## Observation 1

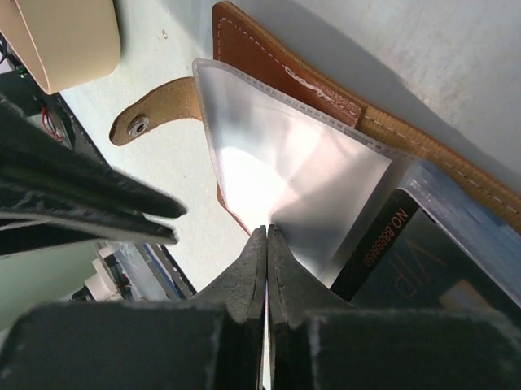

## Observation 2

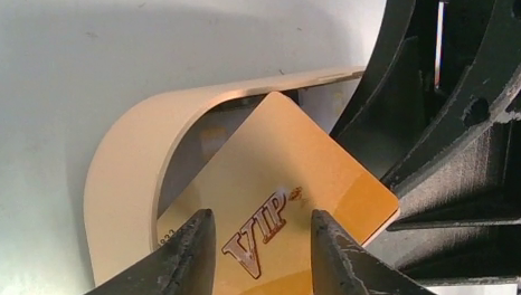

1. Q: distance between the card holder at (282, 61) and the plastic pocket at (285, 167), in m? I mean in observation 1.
0.035 m
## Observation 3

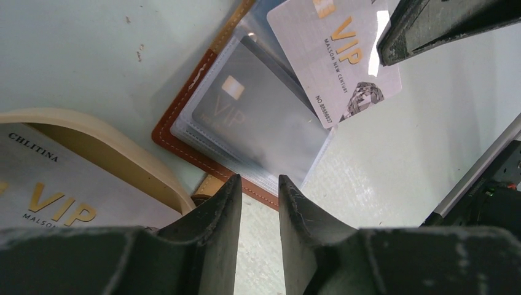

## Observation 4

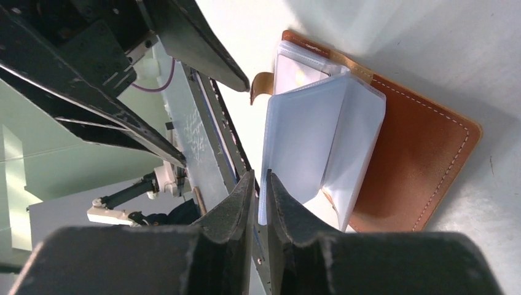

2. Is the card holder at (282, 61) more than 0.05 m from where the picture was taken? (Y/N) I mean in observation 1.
Y
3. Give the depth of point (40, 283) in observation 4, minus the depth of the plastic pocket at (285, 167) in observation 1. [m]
-0.090 m
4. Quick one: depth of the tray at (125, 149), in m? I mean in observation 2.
0.146 m
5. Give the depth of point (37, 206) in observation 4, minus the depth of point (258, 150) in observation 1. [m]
1.753 m
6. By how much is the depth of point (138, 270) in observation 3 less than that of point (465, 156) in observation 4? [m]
0.075 m
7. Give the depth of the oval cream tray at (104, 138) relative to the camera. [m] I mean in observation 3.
0.098 m
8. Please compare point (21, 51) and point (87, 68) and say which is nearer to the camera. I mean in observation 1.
Point (87, 68)
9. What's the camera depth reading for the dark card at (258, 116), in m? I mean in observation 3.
0.153 m
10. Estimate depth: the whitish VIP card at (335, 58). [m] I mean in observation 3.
0.145 m
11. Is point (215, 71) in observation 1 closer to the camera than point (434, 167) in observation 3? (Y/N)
Y
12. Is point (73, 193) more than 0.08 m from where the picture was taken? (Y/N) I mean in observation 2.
Y
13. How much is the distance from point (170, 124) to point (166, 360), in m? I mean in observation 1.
0.183 m
